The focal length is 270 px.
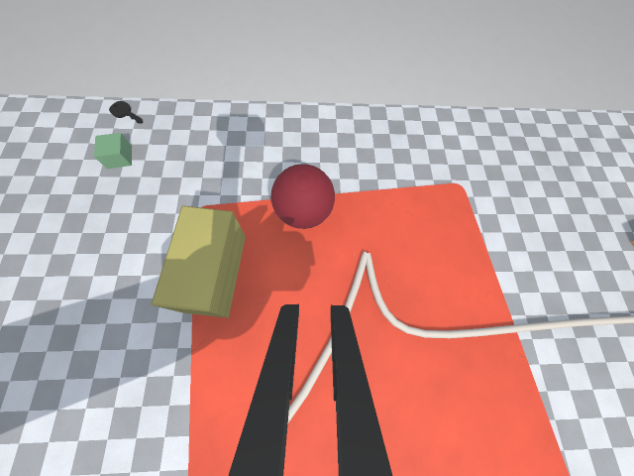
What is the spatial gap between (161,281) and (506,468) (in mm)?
285

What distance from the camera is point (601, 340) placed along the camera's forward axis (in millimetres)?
243

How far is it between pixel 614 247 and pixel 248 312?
14.44 inches

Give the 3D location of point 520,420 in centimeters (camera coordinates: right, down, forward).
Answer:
(16.1, 14.4, 21.6)

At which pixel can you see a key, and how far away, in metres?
[124, 111], 0.300 metres

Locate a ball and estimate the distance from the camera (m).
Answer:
(302,196), 0.216 m

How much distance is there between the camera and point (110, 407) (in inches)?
8.12

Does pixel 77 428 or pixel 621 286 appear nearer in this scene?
pixel 77 428

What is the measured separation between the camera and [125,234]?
0.254 metres

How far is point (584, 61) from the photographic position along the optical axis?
172.7 centimetres

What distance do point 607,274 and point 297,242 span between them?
0.303 metres

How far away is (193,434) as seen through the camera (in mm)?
201

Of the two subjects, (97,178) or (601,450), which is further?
(97,178)

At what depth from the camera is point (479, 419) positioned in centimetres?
21.5

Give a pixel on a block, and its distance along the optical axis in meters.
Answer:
[201, 263], 0.190 meters

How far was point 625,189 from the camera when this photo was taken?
0.303 meters

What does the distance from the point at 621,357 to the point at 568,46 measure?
8.053ft

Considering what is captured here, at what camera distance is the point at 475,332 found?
232mm

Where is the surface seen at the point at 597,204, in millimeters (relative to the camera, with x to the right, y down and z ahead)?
(302, -36, 294)

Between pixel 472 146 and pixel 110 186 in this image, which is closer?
pixel 110 186
